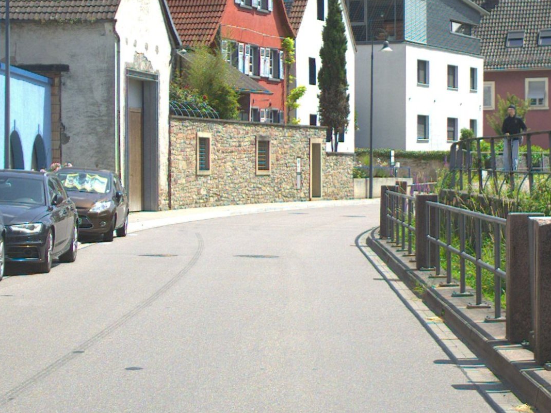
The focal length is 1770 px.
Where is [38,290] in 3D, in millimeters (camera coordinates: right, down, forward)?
(-2993, 1046, 22293)

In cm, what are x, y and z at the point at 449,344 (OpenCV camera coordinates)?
(165, 130, 1674)

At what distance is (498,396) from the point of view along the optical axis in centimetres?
1297

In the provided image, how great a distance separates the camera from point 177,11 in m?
54.8

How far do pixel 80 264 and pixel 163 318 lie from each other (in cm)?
968

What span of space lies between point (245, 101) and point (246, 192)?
125 inches

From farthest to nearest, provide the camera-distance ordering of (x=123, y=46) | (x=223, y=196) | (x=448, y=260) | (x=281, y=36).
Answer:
(x=281, y=36), (x=223, y=196), (x=123, y=46), (x=448, y=260)

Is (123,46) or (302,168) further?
(302,168)

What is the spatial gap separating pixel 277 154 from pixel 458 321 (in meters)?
45.7

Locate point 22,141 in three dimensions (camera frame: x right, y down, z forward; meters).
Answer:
(-6.14, -1.59, 42.97)

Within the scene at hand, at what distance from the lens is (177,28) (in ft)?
180

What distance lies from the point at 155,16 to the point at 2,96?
12.1m

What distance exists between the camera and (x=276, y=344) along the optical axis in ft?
53.6

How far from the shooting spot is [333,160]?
6937 centimetres

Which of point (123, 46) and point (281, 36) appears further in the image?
point (281, 36)

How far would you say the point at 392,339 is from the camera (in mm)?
17107

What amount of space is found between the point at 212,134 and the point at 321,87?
1552 centimetres

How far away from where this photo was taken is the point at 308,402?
40.8 feet

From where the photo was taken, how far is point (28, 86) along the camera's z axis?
44.8 meters

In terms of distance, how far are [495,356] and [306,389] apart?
2.79 meters

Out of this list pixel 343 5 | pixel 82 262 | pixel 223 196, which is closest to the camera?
pixel 82 262

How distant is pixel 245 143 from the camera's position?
200 ft

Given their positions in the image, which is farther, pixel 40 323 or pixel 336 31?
pixel 336 31
